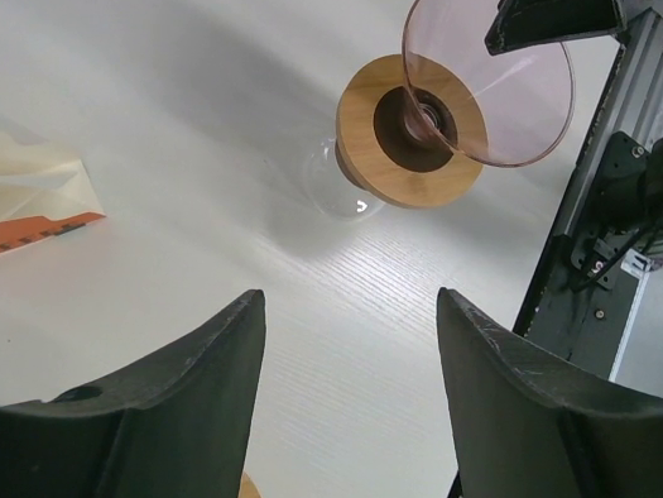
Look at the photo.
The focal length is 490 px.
> What distance is there between the surface at x=355, y=17 and the surface at x=595, y=431 in centimeters?
approximately 55.0 centimetres
> In this picture, how far from the camera is the surface at x=355, y=17 in centimeters?
approximately 52.9 centimetres
> Find the distance between the surface at x=595, y=431 and the camera. Report lengths in centimeters.
approximately 5.1 centimetres
> Looking at this photo, what's the depth of the surface at x=207, y=377 in centimeters?
approximately 9.2 centimetres
> Estimate how far from the lens the surface at x=466, y=403 is. Report lengths in centimeters.
approximately 11.0 centimetres
